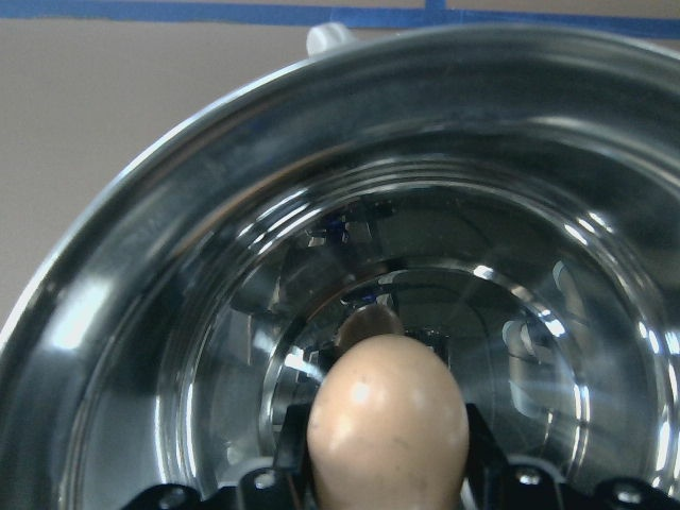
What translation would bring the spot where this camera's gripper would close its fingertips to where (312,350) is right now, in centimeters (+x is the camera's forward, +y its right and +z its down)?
(3.3, -2.4, -2.1)

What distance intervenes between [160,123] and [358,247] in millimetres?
120

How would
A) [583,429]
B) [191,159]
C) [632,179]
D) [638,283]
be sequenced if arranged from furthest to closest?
[583,429] → [638,283] → [632,179] → [191,159]

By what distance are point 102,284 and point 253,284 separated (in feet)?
0.22

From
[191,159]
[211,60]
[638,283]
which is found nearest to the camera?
[191,159]

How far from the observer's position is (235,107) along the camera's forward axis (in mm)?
109

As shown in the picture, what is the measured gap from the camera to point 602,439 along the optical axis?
20.0 cm

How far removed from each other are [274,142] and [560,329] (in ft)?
0.48

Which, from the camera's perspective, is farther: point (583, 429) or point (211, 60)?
point (211, 60)

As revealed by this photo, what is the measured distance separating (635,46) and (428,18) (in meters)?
0.15

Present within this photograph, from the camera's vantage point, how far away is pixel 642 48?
0.349 feet

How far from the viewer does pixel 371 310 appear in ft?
0.64

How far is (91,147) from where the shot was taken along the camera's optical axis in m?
0.24

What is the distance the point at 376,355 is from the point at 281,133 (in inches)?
2.50

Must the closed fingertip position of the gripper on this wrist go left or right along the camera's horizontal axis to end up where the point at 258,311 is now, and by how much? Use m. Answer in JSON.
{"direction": "left", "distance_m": 0.044}

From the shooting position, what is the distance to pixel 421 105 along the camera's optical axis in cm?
12.2

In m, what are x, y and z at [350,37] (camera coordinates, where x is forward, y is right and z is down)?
(0.142, 0.002, -0.063)

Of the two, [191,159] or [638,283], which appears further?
[638,283]

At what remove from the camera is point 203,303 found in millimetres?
162

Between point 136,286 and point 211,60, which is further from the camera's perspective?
point 211,60

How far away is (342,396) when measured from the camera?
5.09 inches

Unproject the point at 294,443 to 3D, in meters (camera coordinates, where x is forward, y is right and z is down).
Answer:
(0.131, -0.013, 0.050)

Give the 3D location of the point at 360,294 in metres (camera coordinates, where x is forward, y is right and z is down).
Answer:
(0.199, 0.007, 0.016)

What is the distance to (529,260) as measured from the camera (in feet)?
0.65

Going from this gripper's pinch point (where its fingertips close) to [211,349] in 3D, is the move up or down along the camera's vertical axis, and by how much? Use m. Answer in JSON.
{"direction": "up", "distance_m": 0.024}

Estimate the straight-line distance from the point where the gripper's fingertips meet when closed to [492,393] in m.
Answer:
0.07

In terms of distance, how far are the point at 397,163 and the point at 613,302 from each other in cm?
10.4
